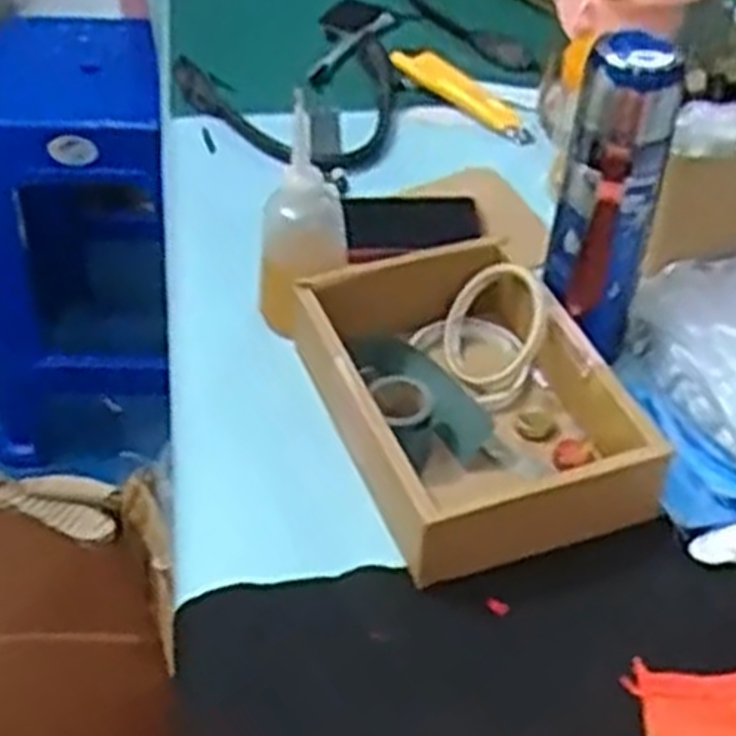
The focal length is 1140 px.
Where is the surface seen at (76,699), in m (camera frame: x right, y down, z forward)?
(-0.258, 0.293, 0.990)

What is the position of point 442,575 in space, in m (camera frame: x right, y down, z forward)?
(0.045, 0.125, 0.674)

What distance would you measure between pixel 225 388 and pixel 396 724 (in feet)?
1.027

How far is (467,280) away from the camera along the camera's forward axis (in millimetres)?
808

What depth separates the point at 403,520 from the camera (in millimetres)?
652

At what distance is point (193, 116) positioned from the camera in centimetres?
103.0

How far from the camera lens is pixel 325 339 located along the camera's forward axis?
73.6 cm

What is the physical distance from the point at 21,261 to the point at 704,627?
113.1 centimetres

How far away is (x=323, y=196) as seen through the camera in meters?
0.795

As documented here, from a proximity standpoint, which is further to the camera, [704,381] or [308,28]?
[308,28]

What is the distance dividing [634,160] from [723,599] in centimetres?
27.7

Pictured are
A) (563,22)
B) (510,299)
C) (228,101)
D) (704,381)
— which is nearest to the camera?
(704,381)

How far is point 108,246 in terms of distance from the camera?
1.559 metres

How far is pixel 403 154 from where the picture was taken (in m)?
1.006

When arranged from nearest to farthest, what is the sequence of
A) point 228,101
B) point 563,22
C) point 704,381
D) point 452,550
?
point 452,550 → point 704,381 → point 563,22 → point 228,101

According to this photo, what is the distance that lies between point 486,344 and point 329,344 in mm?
135

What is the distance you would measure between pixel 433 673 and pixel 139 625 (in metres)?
0.306

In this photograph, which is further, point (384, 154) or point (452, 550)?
point (384, 154)

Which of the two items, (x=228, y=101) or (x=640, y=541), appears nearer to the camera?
(x=640, y=541)

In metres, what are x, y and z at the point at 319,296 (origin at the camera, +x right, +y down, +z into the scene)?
(-0.033, -0.047, 0.781)

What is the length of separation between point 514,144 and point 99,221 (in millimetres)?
682

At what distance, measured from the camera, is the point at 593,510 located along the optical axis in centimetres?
68.5

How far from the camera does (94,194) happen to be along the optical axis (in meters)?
1.450
